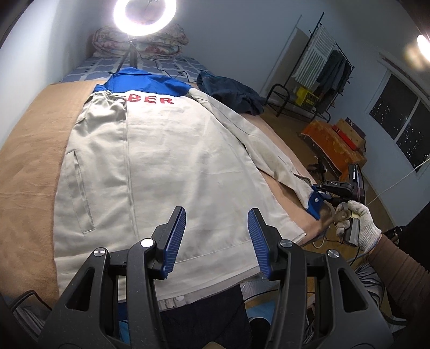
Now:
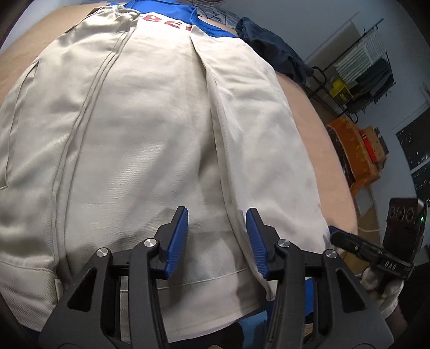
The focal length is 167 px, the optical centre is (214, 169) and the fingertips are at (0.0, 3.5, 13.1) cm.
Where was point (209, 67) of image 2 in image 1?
[187, 136]
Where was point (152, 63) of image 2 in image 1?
[152, 145]
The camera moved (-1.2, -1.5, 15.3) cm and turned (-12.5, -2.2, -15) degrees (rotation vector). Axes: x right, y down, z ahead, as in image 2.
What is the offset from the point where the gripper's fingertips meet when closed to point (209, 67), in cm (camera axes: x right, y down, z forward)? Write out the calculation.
Match in image 1: (187, 136)
Lens distortion: too large to triangulate
Estimated depth ~ 22.5 cm
Right of the camera ~ -0.9 cm
Down from the camera ~ -16.0 cm
Offset = (right, down, depth) - fingertips = (-0.9, -16.0, 22.5) - (0.0, 3.5, 13.1) = (-0.9, -19.5, 9.4) cm
Between the fingers? no
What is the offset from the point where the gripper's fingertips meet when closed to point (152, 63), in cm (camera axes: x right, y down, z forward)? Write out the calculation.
Match in image 1: (152, 145)
Lens distortion: too large to triangulate
Estimated depth ~ 19.4 cm
Right of the camera ~ -9.1 cm
Down from the camera ~ -15.4 cm
Offset = (right, down, depth) - fingertips = (-9.1, -15.4, 19.4) - (0.0, 3.5, 13.1) = (-9.1, -18.9, 6.3) cm
Between the fingers? no
